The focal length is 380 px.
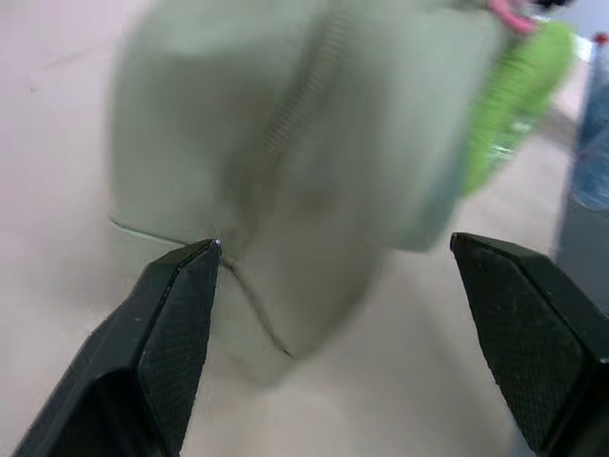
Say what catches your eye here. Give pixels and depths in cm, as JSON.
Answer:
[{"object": "keychain", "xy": [519, 90], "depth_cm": 11.0}]

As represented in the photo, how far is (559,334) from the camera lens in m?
0.061

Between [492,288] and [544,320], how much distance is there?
0.060 ft

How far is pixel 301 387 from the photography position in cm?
17.8

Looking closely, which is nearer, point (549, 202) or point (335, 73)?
point (335, 73)

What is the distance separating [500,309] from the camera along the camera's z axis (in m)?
0.079

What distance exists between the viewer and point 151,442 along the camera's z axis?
0.062m

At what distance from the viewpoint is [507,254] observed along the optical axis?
0.078m

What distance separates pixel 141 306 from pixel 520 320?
7.1cm

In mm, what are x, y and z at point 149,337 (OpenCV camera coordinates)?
(-26, 18, 61)

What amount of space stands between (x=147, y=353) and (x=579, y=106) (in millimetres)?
562

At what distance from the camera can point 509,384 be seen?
0.075m

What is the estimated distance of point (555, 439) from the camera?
0.207 ft

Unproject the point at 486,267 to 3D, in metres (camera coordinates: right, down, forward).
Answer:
(0.042, 0.009, 0.086)

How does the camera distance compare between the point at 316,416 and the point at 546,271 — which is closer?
the point at 546,271

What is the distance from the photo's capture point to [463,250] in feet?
0.328

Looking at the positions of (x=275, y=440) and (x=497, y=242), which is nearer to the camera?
(x=497, y=242)

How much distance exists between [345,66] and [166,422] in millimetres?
76
